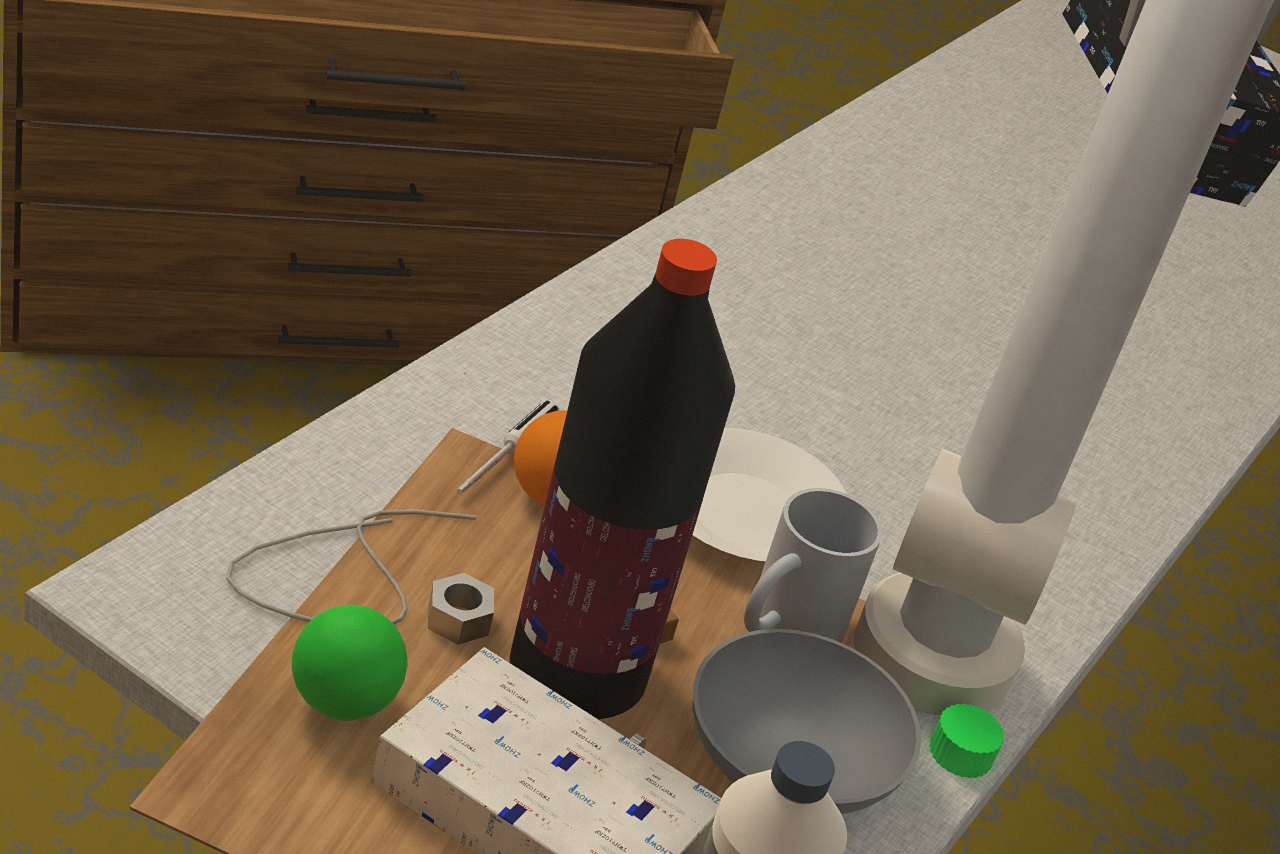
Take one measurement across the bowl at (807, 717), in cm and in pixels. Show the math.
Physical size ≈ 14.1 cm
Opposite edges: (693, 684), (919, 749)
Size in pixels = sqrt((919 - 693)^2 + (749 - 684)^2) = 235 px
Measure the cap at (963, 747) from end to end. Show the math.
Physical size ≈ 4.5 cm
Opposite edges: (952, 772), (980, 709)
Size in pixels = sqrt((980 - 952)^2 + (772 - 709)^2) = 69 px
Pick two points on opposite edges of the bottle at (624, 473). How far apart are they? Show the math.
Physical size ≈ 8.6 cm
Opposite edges: (557, 453), (703, 497)
Size in pixels = sqrt((703 - 557)^2 + (497 - 453)^2) = 152 px
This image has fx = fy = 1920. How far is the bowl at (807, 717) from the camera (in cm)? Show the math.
Depth = focal length * physical size / size in pixels = 1920 * 14.1 / 235 = 115.2 cm
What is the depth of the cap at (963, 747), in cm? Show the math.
Depth = focal length * physical size / size in pixels = 1920 * 4.5 / 69 = 125.2 cm
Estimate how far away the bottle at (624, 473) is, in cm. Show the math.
Depth = focal length * physical size / size in pixels = 1920 * 8.6 / 152 = 108.6 cm
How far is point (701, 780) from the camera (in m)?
1.147
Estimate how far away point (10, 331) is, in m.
2.596
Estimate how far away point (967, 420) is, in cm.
150.9
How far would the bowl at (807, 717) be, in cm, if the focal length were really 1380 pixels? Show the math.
Depth = focal length * physical size / size in pixels = 1380 * 14.1 / 235 = 82.8 cm
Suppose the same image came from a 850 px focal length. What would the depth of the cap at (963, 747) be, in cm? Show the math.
Depth = focal length * physical size / size in pixels = 850 * 4.5 / 69 = 55.4 cm
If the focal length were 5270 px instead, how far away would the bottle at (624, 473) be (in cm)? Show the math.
Depth = focal length * physical size / size in pixels = 5270 * 8.6 / 152 = 298.2 cm
